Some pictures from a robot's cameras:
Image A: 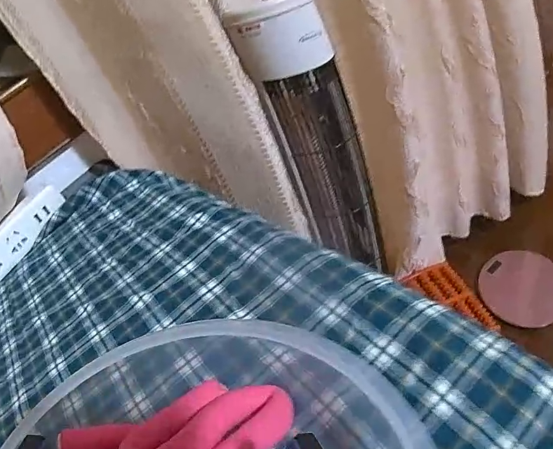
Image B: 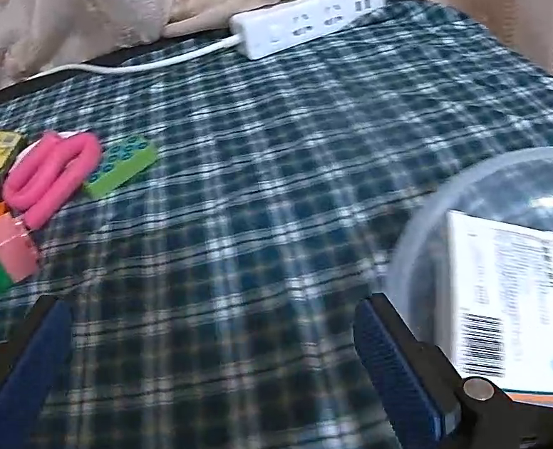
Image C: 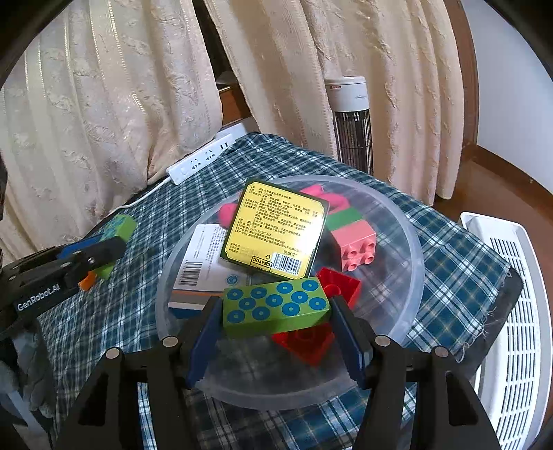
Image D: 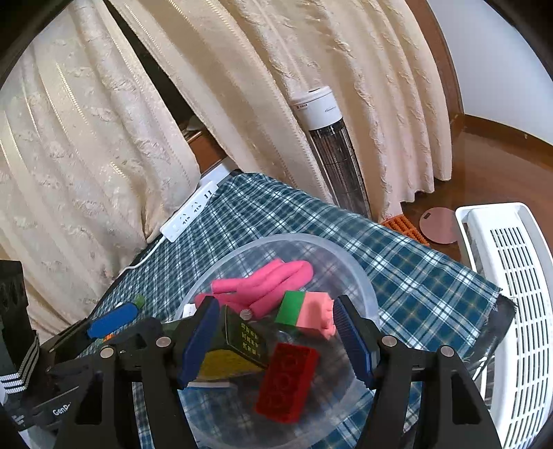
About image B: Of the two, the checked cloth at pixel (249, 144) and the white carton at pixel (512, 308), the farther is the checked cloth.
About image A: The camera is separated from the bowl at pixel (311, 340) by 178 mm.
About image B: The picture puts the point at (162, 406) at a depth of 180 mm.
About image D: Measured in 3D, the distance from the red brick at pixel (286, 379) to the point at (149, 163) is 461 mm.
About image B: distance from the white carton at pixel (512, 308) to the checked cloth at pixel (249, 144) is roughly 217 mm
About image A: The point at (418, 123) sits 795 mm from the camera.
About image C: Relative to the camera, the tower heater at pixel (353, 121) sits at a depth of 501 mm.
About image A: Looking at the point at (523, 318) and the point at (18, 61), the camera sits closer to the point at (18, 61).
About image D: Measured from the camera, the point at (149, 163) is 377 mm away.
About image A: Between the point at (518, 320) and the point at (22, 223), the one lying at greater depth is the point at (518, 320).
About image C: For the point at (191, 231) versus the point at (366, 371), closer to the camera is the point at (366, 371).
